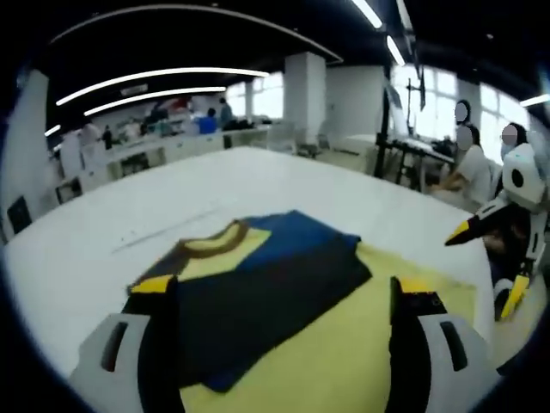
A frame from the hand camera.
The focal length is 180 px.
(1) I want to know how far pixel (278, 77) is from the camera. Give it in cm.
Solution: Roughly 437 centimetres
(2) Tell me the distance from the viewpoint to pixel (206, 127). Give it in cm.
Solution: Roughly 219 centimetres
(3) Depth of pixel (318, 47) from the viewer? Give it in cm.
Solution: Roughly 307 centimetres
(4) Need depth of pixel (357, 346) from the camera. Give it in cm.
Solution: Roughly 13 centimetres
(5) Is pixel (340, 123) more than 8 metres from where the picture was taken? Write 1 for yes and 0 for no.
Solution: 0
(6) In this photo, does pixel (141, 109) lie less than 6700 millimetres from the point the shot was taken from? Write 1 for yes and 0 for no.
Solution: 1
